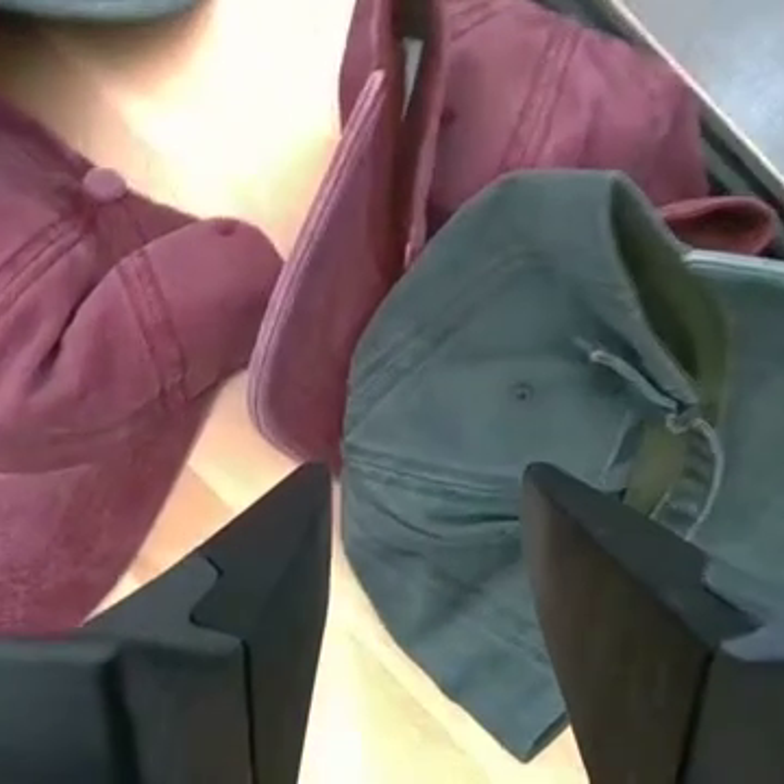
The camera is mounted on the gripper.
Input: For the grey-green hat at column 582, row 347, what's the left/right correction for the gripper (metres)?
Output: Looks like 0.069 metres right.
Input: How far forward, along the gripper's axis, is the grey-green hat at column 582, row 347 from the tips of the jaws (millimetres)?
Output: Still 145 millimetres.
